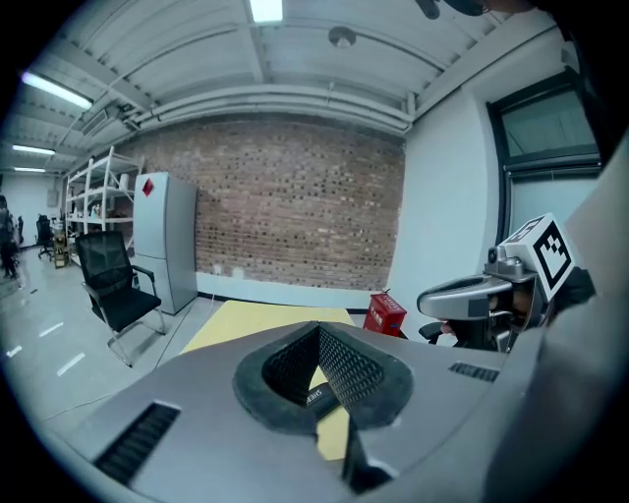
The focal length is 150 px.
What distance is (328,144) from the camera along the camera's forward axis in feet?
5.143

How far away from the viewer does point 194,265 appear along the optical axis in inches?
63.70

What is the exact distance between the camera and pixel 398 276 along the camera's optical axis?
173.1cm

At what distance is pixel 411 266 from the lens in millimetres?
1515

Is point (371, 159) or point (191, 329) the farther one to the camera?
point (371, 159)

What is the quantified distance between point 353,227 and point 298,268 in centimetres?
84.0

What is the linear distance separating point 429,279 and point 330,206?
1.313 m

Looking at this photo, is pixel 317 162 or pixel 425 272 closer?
pixel 425 272

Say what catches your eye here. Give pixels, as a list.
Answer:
- case [317, 399]

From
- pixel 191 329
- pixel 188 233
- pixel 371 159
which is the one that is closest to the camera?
pixel 191 329

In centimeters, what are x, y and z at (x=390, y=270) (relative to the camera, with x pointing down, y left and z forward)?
(29.2, -102.7, 191.3)

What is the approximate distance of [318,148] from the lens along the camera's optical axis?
1.568 m

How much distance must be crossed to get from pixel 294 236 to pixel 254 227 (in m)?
0.490

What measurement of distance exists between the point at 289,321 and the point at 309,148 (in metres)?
1.785

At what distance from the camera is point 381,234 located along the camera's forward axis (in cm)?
181.5

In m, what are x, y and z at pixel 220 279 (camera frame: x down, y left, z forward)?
(0.395, 1.249, 1.741)

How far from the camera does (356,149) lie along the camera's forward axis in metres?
1.602

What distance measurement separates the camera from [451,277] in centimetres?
97.0
